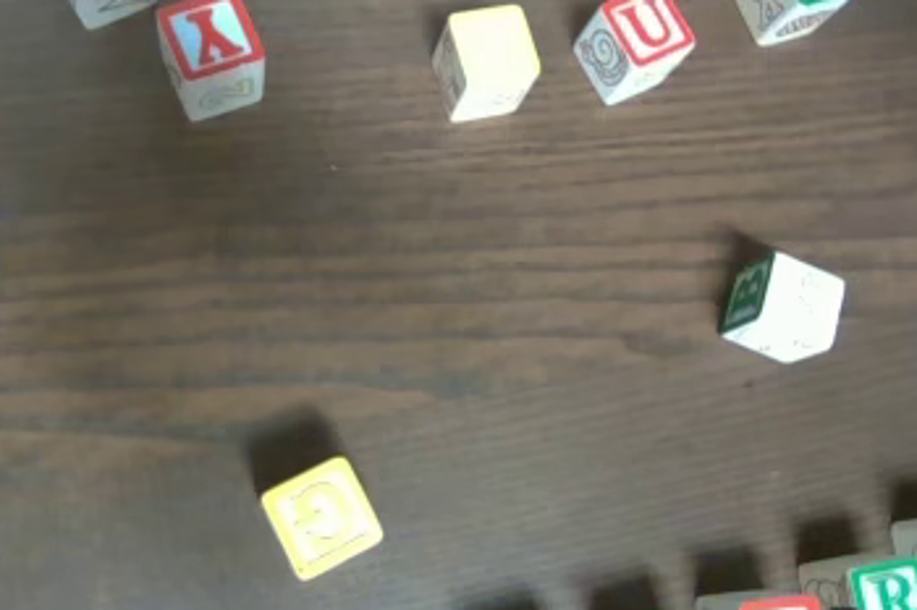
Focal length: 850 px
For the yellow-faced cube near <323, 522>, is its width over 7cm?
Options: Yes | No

No

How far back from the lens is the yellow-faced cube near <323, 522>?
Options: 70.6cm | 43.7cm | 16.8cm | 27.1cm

27.1cm

